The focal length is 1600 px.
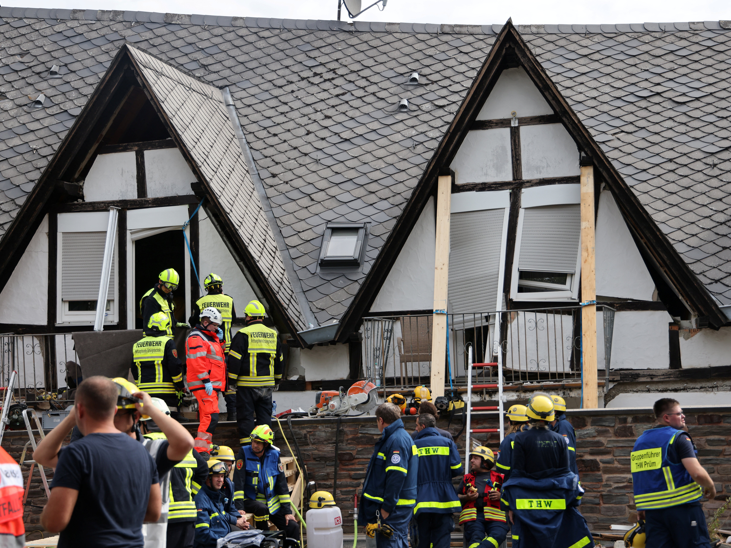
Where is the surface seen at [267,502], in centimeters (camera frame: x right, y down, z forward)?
(-106, 248, 1732)

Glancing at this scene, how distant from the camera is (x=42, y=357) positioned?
2322 cm

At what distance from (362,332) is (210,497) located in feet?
24.4

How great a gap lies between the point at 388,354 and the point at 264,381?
129 inches

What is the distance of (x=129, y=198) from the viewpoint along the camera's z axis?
2416cm

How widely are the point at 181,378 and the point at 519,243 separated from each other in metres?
6.08

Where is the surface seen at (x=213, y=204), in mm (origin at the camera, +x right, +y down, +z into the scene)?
(-2145, -986, 22555)

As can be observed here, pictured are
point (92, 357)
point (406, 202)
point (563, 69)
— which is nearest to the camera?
point (92, 357)

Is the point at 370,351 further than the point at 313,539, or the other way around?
the point at 370,351

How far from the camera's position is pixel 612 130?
27031mm

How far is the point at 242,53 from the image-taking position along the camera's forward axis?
32.7 m

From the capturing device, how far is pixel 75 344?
68.5 ft

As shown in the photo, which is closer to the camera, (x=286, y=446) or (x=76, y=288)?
(x=286, y=446)

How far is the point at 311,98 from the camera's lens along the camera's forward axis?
3032cm

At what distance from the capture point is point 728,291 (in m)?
21.8

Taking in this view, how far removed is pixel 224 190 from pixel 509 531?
734 centimetres

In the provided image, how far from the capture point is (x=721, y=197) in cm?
2449

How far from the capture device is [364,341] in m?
22.8

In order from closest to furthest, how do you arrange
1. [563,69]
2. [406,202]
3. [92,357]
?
[92,357], [406,202], [563,69]

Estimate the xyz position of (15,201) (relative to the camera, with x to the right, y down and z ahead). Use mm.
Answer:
(-5460, -1131, 24871)

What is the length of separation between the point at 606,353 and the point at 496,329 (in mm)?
1577

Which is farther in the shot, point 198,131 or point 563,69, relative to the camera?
point 563,69

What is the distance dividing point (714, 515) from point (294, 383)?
6.89 metres
